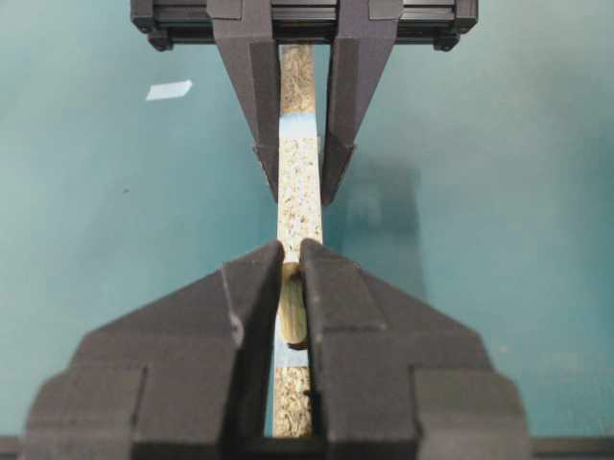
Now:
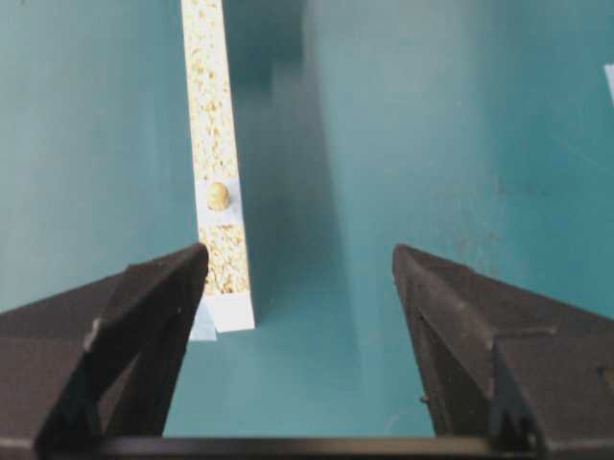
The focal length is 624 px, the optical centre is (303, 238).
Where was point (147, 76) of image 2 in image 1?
[238, 155]
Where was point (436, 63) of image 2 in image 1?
[568, 137]
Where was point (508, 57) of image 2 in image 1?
out of view
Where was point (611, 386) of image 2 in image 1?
on the gripper
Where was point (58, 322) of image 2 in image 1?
on the gripper
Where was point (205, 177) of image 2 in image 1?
[292, 237]
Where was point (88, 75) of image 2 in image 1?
[176, 155]
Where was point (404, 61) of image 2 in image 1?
[529, 136]
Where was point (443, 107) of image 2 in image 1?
[583, 182]
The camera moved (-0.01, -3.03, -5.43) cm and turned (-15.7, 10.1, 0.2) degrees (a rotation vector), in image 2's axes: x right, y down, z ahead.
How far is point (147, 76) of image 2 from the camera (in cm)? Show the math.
In image 1: (238, 155)
Lens distortion: small
With the camera's turn undone = (238, 155) rotated by (15.7, -10.1, -0.2) degrees = (112, -37)
Shift in y = -37 - 76 = -113 px
Pixels from centre = -37 - 238 = -275 px
Depth = (focal length * move down - pixels from centre * move ahead) / shift = (624 * (-3.03) - (-275) * (-5.43)) / (-113) = (-1890.72 - 1493.25) / (-113) = -3383.97 / (-113) = 29.9 cm
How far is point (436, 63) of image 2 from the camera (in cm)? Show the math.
In image 1: (568, 137)
Lens distortion: small
With the camera's turn undone = (568, 137) rotated by (15.7, -10.1, -0.2) degrees = (461, -41)
Shift in y = -41 - 63 = -104 px
Pixels from centre = -41 - 238 = -279 px
Depth = (focal length * move down - pixels from centre * move ahead) / shift = (624 * (-3.03) - (-279) * (-5.43)) / (-104) = (-1890.72 - 1514.97) / (-104) = -3405.69 / (-104) = 32.7 cm
